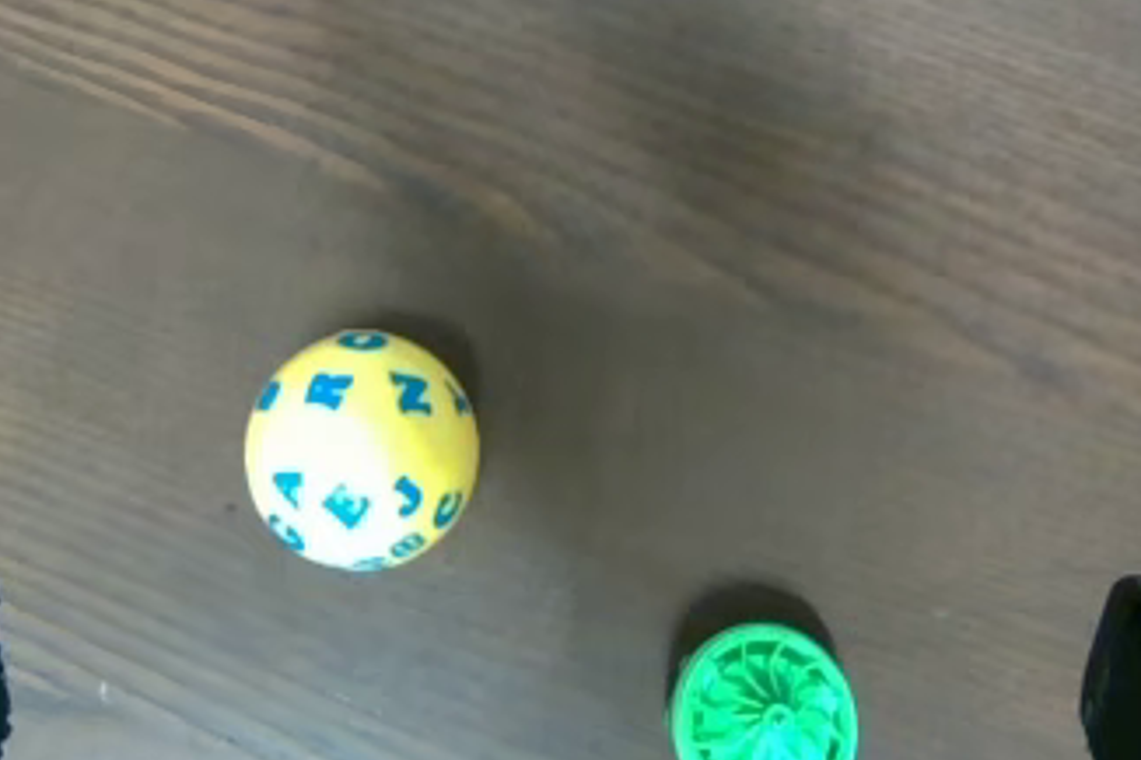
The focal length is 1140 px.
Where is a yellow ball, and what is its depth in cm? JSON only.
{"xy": [362, 450], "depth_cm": 29.7}
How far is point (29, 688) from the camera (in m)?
0.330
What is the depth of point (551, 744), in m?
0.332
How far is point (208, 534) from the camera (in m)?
0.348
